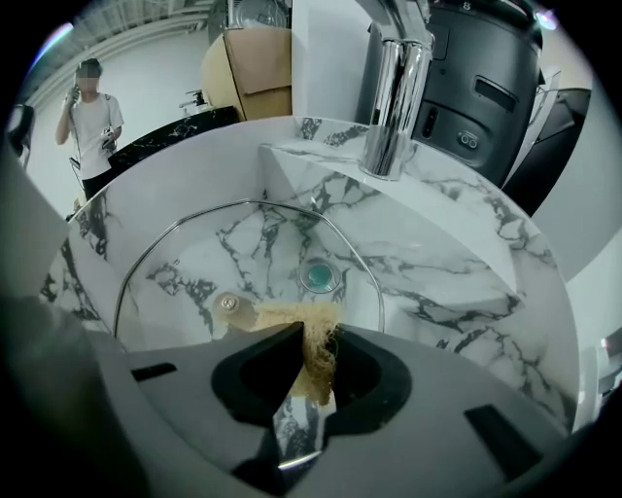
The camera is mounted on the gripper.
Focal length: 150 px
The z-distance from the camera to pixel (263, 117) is 0.452 m.
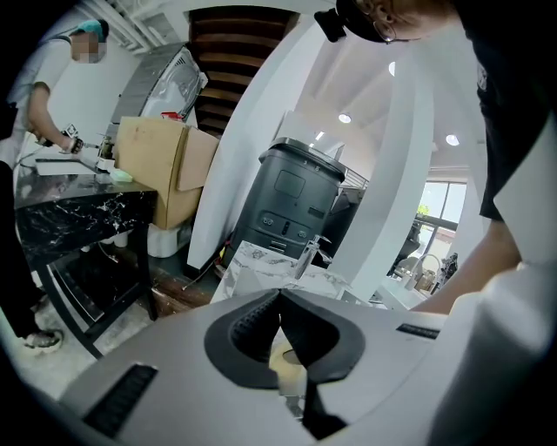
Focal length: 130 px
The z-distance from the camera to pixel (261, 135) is 0.947 m.
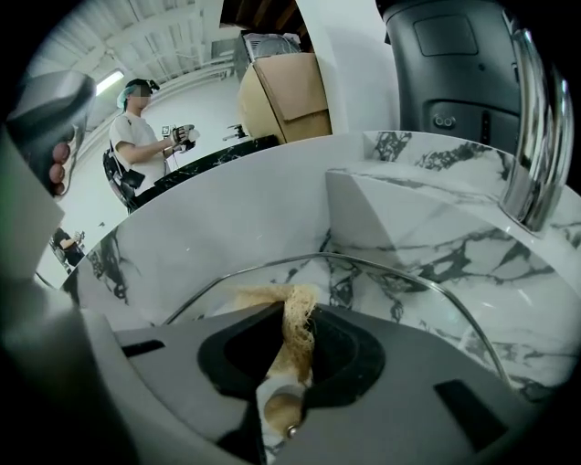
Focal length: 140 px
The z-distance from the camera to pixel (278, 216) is 0.160 m.
